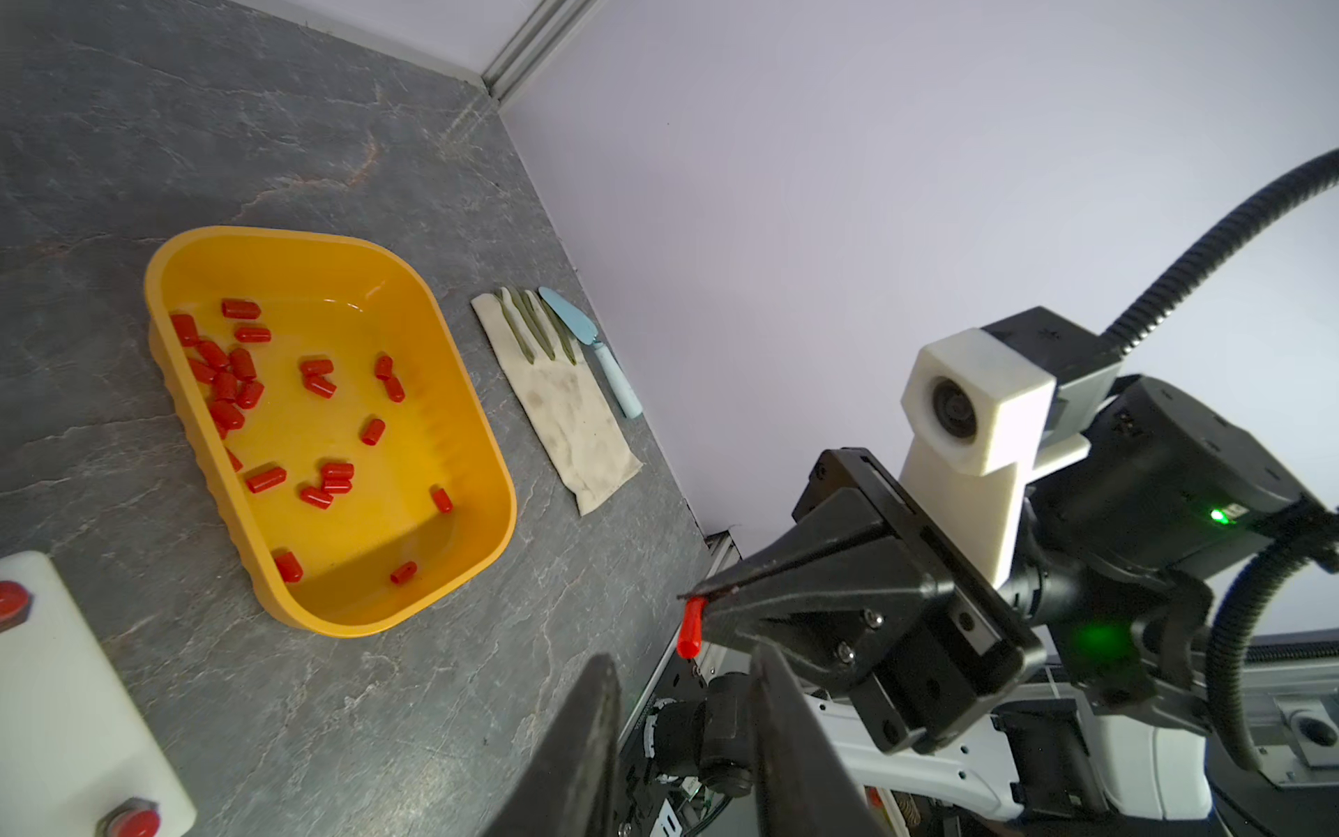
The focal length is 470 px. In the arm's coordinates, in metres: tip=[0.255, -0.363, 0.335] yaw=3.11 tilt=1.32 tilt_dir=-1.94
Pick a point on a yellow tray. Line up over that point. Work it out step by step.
Yellow tray: pixel (346, 303)
Where the gripper would land: (192, 767)
Error right in the image ~ -0.053 m (as if seen from straight overhead; perspective puts the point's pixel right of the landing spot)
Error up in the image ~ 0.282 m
Image right, in the arm's axes = (cos(yaw), sin(yaw)) = (cos(3.11), sin(3.11)) = (-1.000, 0.032)
Image up, in the arm's axes = (-sin(yaw), cos(yaw)) = (-0.032, -1.000)
Move = error right * image right + error up * image up = -0.053 * (-1.000, 0.032) + 0.282 * (-0.032, -1.000) = (0.044, -0.284) m
New position = tip + move = (0.255, -0.363) + (0.044, -0.284) = (0.299, -0.647) m
Length of the move = sqrt(0.044**2 + (-0.284)**2) = 0.287 m
Lined up before the move (within 0.02 m)? 0.287 >= 0.02, so no
